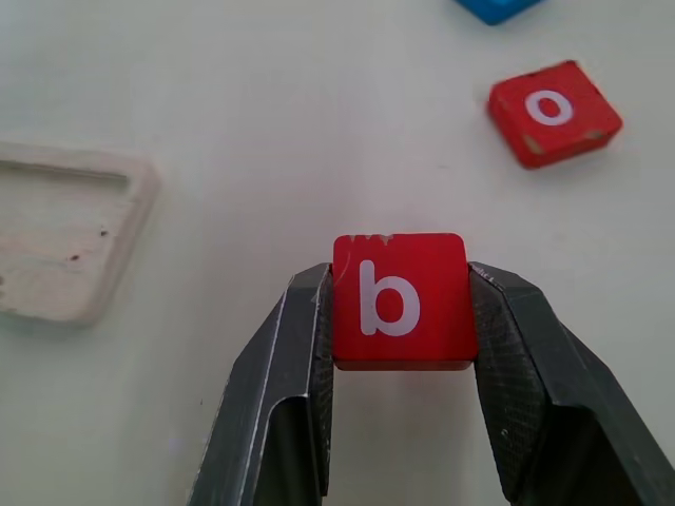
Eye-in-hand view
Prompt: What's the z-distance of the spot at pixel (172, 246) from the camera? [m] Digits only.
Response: 0.143

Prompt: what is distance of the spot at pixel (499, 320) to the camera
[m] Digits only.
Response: 0.076

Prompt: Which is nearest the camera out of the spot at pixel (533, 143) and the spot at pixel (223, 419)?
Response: spot at pixel (223, 419)

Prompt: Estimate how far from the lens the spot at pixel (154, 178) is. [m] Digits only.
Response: 0.154

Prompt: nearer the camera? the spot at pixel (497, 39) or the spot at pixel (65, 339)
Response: spot at pixel (65, 339)

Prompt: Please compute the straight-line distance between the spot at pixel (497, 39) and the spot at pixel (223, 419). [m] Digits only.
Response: 0.175

